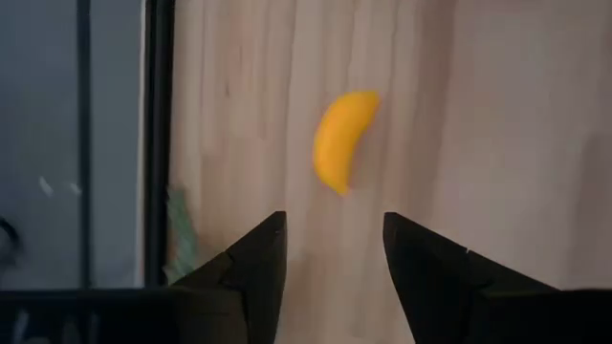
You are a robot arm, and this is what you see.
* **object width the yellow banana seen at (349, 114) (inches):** 1.4
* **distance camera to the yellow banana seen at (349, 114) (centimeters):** 26.0
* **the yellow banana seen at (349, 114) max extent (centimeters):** 8.4
